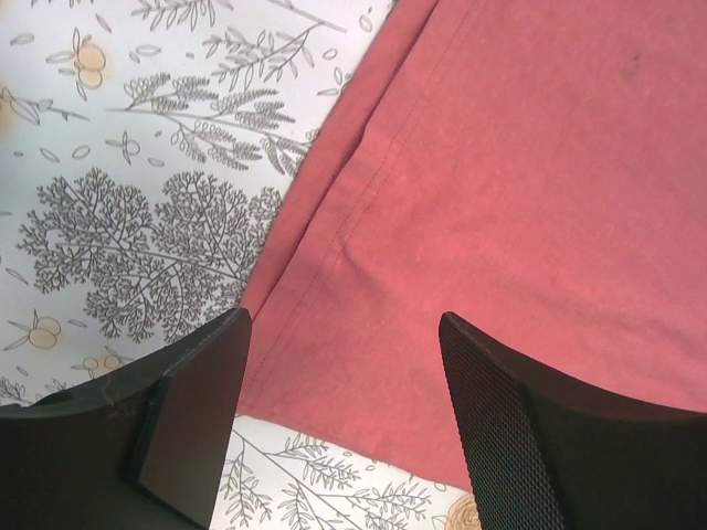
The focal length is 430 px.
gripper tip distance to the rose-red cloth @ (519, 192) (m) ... 0.13
